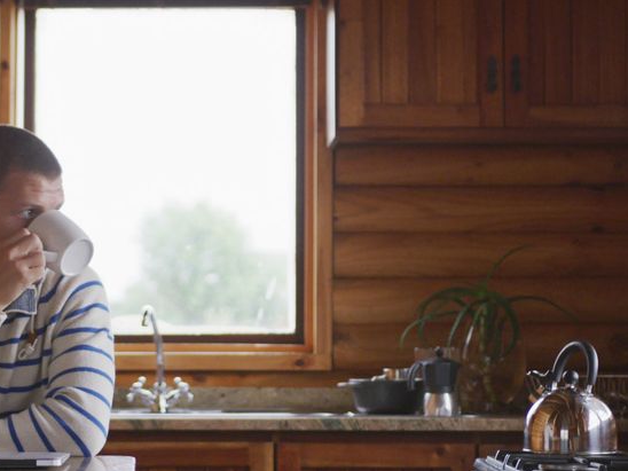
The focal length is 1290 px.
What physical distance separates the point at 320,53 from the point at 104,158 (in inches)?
29.7

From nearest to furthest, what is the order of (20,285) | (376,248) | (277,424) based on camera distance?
(20,285)
(277,424)
(376,248)

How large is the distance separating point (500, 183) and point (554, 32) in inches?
19.9

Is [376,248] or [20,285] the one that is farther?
[376,248]

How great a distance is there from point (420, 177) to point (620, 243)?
0.64m

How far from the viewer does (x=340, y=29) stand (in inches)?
141

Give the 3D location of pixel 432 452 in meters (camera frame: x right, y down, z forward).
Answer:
(0.30, 0.55, 3.27)

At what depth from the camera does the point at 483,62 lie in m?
3.61

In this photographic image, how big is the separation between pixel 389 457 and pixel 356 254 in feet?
2.59

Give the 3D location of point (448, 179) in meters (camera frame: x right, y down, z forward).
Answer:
(0.41, -0.17, 3.89)

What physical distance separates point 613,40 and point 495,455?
151cm

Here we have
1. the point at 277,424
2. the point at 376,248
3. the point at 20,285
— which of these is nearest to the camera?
the point at 20,285

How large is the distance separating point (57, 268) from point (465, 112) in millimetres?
1742

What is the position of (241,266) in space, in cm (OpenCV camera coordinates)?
(-23, 10, 402)

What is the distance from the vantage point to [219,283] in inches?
158

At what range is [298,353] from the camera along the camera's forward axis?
3.87 m

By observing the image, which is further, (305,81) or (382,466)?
(305,81)

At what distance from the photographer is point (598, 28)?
364 cm

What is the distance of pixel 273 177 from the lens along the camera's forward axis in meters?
4.04

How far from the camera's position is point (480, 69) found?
11.8 ft

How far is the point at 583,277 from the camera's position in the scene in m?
3.91

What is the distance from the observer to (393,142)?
3.79 m

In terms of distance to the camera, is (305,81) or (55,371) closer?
(55,371)
